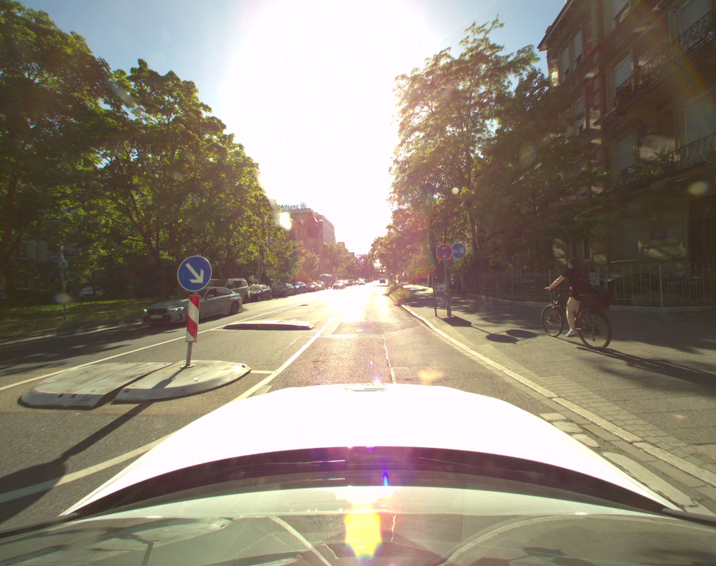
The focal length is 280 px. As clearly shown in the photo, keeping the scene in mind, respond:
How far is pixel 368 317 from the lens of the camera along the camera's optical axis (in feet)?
36.9

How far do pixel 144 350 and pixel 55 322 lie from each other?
9786 millimetres

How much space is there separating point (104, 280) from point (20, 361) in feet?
135

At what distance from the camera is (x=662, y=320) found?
22.2ft

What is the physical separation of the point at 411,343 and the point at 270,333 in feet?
13.7

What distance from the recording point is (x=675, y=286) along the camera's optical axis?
892 cm

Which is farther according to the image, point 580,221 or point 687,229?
point 580,221

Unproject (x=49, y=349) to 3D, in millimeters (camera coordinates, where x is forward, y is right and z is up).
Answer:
(7076, -7807, -1669)

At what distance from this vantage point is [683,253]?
1008cm

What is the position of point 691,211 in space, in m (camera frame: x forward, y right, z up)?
(9.94, 12.20, 2.58)

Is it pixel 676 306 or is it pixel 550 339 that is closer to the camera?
pixel 550 339

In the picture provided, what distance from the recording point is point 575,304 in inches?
207

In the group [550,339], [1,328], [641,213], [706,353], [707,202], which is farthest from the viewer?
[641,213]

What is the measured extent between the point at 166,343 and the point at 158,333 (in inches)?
98.8

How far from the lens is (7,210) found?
1332 cm

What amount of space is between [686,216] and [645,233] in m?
1.59

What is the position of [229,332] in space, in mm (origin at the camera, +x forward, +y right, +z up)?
(8329, -3854, -1460)

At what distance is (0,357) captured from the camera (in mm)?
6554

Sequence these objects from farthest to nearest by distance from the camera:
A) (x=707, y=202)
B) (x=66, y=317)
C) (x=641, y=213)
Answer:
1. (x=66, y=317)
2. (x=641, y=213)
3. (x=707, y=202)

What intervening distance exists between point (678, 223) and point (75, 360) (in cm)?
1869

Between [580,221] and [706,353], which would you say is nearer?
[706,353]

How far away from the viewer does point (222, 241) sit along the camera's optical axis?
94.8ft

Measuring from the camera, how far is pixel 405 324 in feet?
31.0
